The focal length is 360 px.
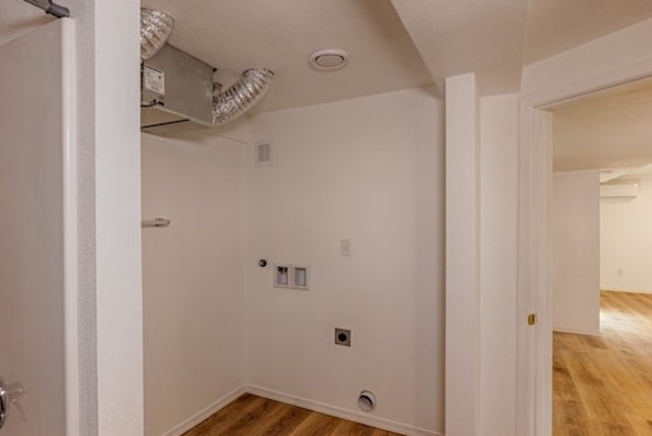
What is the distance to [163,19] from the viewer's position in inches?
58.2

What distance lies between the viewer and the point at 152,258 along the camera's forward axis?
2.10 meters

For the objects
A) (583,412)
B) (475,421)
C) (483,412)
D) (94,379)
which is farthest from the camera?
(583,412)

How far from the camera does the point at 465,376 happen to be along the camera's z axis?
182 cm

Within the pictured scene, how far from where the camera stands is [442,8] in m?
1.25

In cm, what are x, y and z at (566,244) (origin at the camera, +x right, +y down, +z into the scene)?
(305, 34, 485)

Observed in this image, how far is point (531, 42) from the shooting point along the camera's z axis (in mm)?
1791

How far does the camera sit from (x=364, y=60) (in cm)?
197

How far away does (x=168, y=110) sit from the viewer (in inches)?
68.1

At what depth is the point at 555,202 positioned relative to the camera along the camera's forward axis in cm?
504

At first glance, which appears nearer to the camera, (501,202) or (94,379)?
(94,379)

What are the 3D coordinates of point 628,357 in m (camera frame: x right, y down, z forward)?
(2.99, 1.39, 3.76)

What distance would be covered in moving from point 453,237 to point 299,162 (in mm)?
1277

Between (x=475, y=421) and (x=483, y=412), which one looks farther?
(x=483, y=412)

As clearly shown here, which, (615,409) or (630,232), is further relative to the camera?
(630,232)

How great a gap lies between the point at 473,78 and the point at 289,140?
133 cm

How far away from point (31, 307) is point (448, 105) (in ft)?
6.11

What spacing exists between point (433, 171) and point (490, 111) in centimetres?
44

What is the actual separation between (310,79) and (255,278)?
152cm

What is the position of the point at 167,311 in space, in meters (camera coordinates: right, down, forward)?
(-0.99, 0.58, 2.18)

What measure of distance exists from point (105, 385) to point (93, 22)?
2.72 feet

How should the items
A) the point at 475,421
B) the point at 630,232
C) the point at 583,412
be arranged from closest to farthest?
the point at 475,421, the point at 583,412, the point at 630,232

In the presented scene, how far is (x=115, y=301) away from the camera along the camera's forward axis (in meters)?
0.82
